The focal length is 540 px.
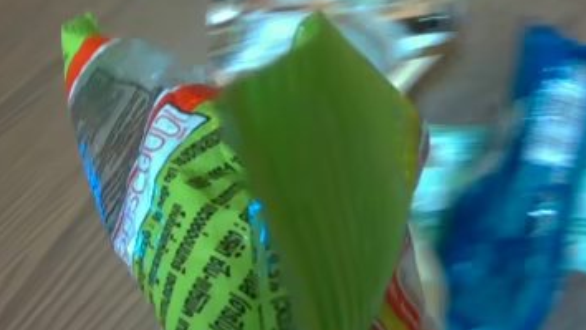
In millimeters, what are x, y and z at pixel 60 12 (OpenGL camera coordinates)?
(-169, 110, -370)

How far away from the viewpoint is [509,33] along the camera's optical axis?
309mm

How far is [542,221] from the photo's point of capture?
0.268 metres

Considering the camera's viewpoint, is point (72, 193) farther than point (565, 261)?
Yes

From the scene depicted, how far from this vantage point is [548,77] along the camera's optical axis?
0.278m

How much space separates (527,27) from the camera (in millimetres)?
307

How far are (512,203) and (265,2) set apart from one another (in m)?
0.168

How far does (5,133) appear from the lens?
38.0 centimetres

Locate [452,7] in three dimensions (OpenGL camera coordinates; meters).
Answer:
(0.093, 0.092, -0.315)

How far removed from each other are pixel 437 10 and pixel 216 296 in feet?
0.826

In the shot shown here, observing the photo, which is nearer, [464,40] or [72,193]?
[464,40]

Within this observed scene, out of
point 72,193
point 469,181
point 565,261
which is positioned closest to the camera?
point 565,261

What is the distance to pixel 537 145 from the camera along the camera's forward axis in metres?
0.275

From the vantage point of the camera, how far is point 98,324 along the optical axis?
364 millimetres

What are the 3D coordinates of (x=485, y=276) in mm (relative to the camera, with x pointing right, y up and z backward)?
(92, -53, -269)

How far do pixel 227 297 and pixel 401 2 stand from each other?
0.826ft

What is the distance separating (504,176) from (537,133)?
0.027 m

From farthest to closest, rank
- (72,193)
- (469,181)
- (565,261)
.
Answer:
(72,193) → (469,181) → (565,261)

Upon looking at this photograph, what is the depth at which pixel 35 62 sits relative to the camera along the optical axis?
37.5 cm

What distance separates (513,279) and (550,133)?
74 mm

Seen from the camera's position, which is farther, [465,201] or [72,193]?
[72,193]

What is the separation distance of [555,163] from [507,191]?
0.086ft

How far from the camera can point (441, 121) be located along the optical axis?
31.7 cm
